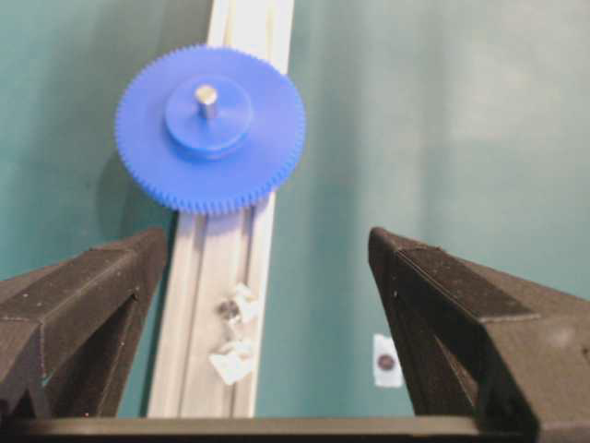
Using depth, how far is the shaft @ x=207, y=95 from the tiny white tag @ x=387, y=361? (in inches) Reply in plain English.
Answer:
Estimated: 7.6 inches.
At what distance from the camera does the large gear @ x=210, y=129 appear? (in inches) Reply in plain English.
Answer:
It's about 13.5 inches away.
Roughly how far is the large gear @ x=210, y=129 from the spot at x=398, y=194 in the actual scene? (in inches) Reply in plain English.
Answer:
~6.0 inches
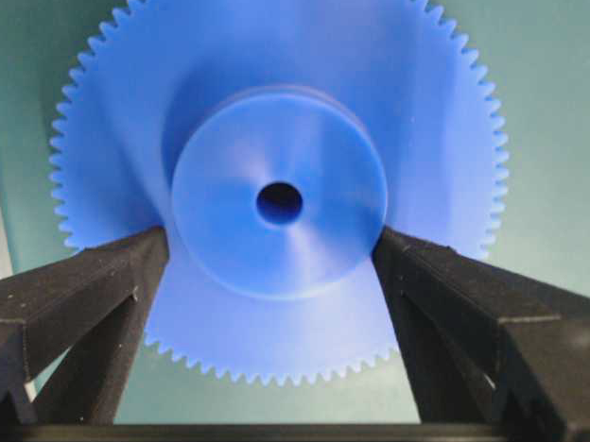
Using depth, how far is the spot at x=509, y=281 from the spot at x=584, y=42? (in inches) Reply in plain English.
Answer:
Estimated: 3.2 inches.
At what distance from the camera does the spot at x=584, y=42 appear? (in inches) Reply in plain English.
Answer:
It's about 6.3 inches away.
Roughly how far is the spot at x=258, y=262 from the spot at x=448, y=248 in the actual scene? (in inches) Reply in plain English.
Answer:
~1.9 inches
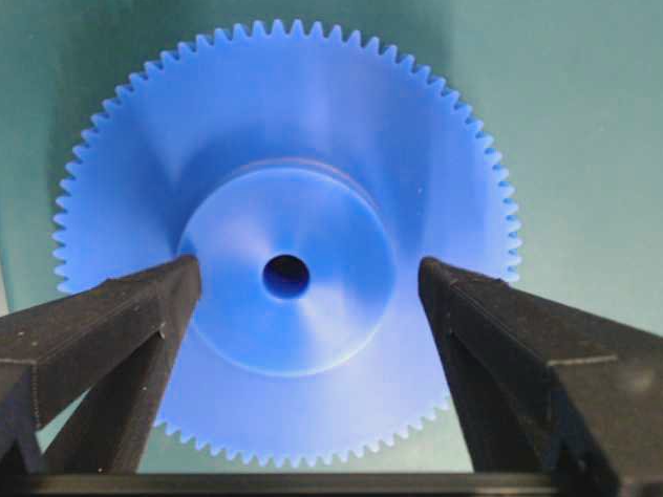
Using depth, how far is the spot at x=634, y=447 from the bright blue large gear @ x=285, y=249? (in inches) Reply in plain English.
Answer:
Estimated: 3.5 inches.
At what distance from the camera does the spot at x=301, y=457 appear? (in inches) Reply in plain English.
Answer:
It's about 7.5 inches away.
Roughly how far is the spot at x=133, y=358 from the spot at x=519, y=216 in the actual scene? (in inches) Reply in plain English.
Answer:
~4.2 inches
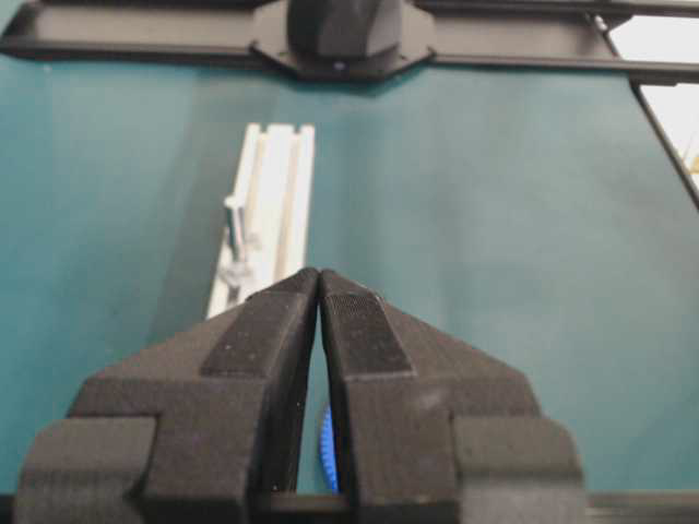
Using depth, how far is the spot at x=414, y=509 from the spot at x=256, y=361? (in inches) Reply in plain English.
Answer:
Estimated: 1.2 inches.
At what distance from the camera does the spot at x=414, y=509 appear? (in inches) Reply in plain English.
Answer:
It's about 2.9 inches away.
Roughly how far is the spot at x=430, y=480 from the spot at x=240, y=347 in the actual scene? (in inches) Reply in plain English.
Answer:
~1.4 inches
